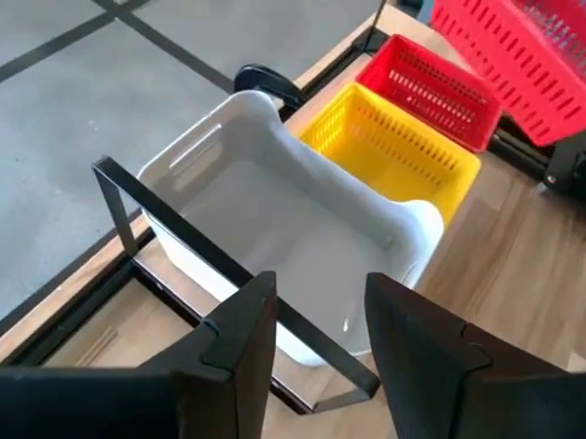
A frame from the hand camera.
Q1. How do the point at x=333, y=53 and the point at x=347, y=143 compare, which is closer to the camera?
A1. point at x=347, y=143

Q2. How far from the camera would you say the point at x=21, y=355 is? Give it in inches. Just the number.
A2. 12.7

Q3. Work out how far the point at x=216, y=278 is from the camera's viewpoint. Give it in inches. Just the number.
A3. 12.0

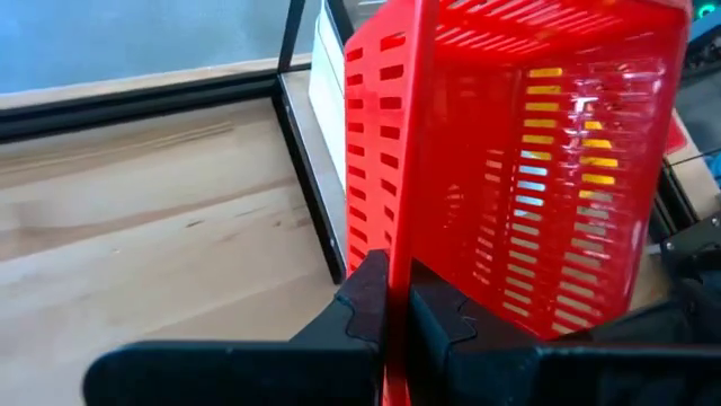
Q4. How do the point at x=559, y=121 and the point at x=692, y=246 compare, which is closer to the camera?
A4. point at x=559, y=121

Q5. How far from the camera would you say the point at x=275, y=88 is? Give it in inches. Just the number.
A5. 14.3

Q6. Work out how far the point at x=95, y=336 is from the camera's viewpoint. Give it in inches. Just the number.
A6. 11.0

